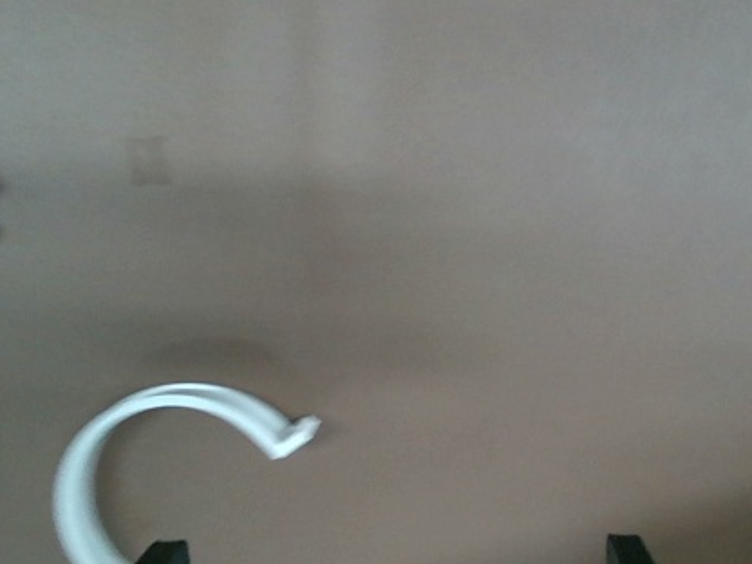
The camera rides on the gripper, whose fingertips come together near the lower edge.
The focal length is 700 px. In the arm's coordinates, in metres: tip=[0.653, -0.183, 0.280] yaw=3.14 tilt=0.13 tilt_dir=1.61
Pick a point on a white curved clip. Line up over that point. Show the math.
White curved clip: pixel (93, 557)
Going straight down, the gripper lands at: (427, 287)
Gap right in the image ≈ -0.224 m
Gap up in the image ≈ -0.173 m
Image right, in the arm's axes = (cos(yaw), sin(yaw)) = (cos(3.14), sin(3.14)) = (-1.000, 0.002)
Image up, in the arm's axes = (-sin(yaw), cos(yaw)) = (-0.002, -1.000)
Move = gap right * image right + gap up * image up = -0.224 * (-1.000, 0.002) + (-0.173) * (-0.002, -1.000) = (0.224, 0.173) m
Goal = tip + move = (0.653, -0.183) + (0.224, 0.173) = (0.877, -0.010) m
Distance to move = sqrt(0.224^2 + 0.173^2) = 0.283 m
Lined up already (within 0.02 m)? 0.283 >= 0.02, so no
